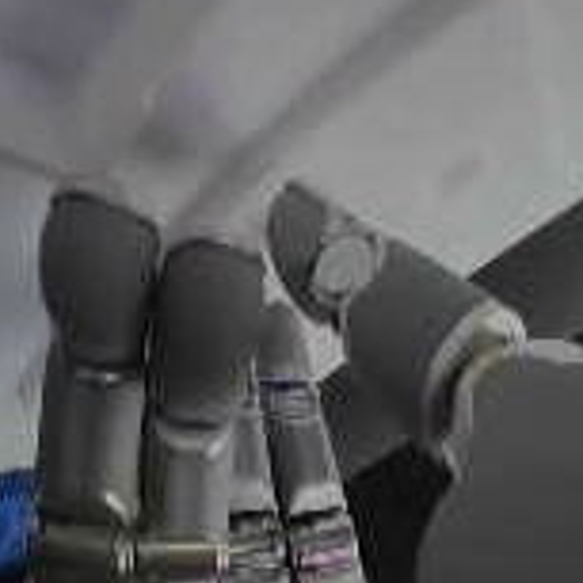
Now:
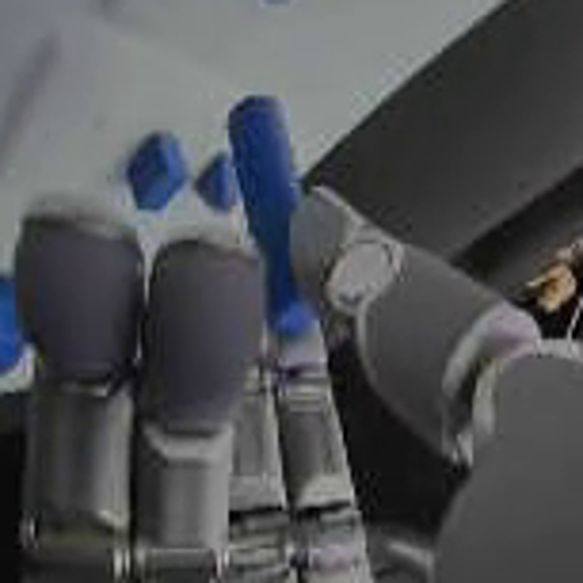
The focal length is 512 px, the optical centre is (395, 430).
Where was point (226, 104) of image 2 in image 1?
hidden
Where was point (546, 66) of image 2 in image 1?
[566, 267]
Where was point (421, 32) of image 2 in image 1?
[452, 264]
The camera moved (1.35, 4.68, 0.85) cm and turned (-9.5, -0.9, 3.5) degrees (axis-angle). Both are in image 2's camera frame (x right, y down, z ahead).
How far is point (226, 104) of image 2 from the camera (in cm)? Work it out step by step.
Same point in image 1: hidden, so can't triangulate
Estimated depth ≈ 18.2 cm
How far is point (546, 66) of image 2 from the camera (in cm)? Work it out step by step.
Same point in image 1: (566, 267)
Lens distortion: too large to triangulate
Estimated depth ≈ 30.7 cm
